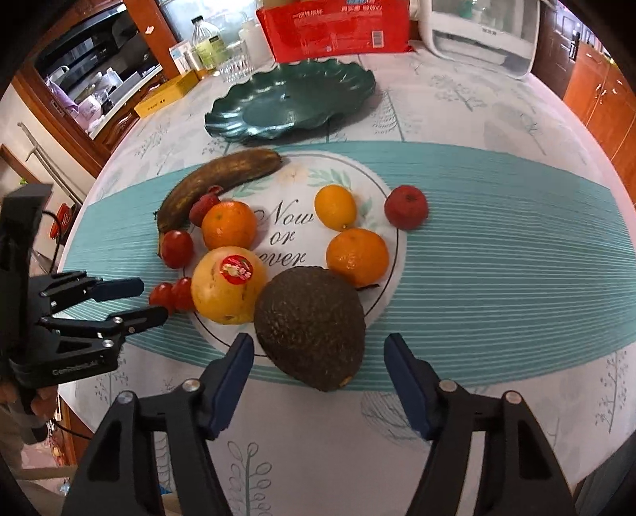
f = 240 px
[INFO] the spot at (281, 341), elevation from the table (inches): 2
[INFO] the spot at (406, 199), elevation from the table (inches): 1
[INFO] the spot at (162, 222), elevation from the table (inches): 1
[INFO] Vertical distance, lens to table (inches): 6
